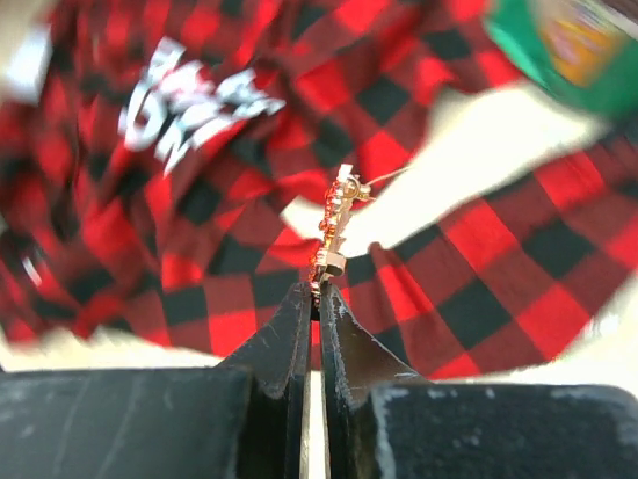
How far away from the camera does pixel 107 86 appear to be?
49.0 centimetres

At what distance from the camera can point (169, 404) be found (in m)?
0.032

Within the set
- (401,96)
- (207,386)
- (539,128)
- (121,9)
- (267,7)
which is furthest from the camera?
(121,9)

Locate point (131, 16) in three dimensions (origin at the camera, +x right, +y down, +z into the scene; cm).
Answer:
(-19.3, -22.9, 46.6)

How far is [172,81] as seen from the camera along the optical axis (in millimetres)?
358

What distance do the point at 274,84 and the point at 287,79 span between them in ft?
0.073

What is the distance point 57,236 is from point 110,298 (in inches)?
3.96

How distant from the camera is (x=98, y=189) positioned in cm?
37.7

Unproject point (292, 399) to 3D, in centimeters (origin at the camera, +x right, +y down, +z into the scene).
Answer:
(-0.3, 2.1, 6.0)

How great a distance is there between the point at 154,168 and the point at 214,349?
0.511ft

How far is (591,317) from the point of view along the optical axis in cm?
28.1

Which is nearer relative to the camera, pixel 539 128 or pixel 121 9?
pixel 539 128

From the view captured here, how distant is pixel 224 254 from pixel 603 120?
0.992 ft

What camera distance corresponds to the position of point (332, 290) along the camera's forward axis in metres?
0.134

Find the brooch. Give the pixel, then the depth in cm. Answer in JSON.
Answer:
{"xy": [335, 224], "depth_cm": 12.8}

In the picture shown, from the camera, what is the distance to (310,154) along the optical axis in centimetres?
37.7

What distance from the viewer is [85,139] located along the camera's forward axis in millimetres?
401

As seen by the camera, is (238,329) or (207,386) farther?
(238,329)
